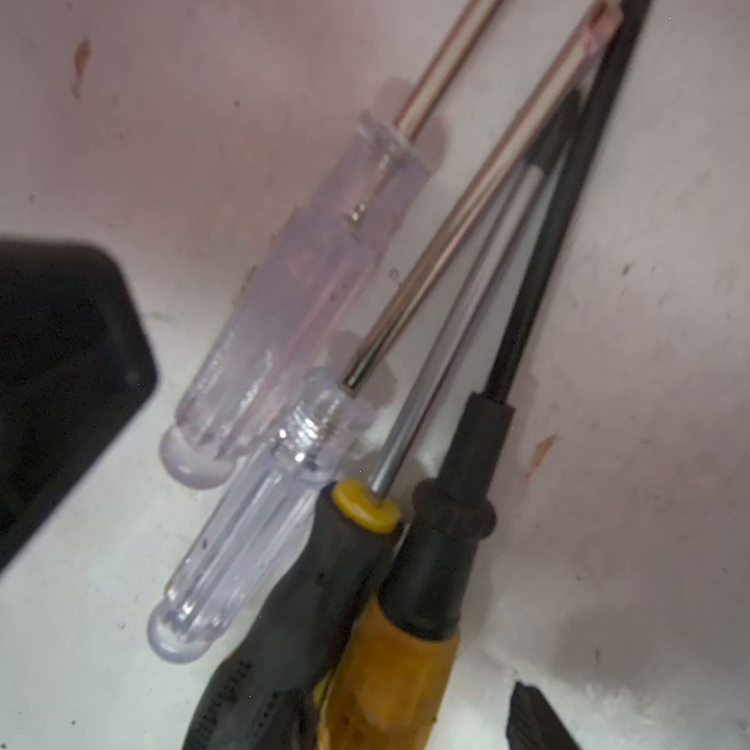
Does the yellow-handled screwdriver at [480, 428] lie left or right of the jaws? right
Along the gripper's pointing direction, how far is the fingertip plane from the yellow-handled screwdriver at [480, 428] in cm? 2.0 centimetres
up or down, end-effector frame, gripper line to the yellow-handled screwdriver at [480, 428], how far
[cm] up: 4.6 centimetres
